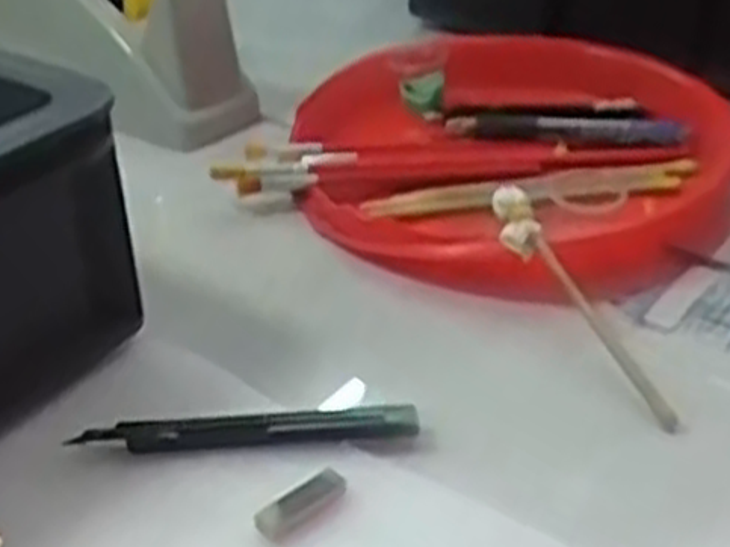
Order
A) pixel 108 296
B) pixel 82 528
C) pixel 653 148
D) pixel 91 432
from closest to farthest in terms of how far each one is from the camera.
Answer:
pixel 82 528
pixel 91 432
pixel 108 296
pixel 653 148

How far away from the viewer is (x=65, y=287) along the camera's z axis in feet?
1.652

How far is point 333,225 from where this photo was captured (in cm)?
61.9

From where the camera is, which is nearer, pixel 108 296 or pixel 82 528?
pixel 82 528

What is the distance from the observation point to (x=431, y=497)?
43.8cm

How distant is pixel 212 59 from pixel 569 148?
22.3 cm

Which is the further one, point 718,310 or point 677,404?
point 718,310

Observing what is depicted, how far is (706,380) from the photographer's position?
0.496 m

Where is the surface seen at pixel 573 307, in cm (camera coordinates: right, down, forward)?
(9.6, 1.6, 52.3)

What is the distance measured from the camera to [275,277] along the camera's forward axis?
23.22 inches

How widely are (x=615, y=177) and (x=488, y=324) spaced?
0.666 feet

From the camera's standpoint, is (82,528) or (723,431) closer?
(82,528)

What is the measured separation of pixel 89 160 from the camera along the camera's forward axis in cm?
48.2

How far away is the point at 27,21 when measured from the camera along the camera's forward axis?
809 millimetres

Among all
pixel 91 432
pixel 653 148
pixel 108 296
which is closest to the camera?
pixel 91 432

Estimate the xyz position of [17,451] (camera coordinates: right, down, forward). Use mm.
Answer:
(-139, 71, 458)

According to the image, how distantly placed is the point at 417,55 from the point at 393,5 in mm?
230

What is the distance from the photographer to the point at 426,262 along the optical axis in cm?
58.3

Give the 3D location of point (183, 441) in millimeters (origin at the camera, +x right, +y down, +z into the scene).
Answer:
(-73, 68, 462)

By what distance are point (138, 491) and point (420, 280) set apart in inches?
7.95

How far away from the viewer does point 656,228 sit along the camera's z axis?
1.943 feet

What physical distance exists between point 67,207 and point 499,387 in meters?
0.200

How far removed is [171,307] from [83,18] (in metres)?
0.260
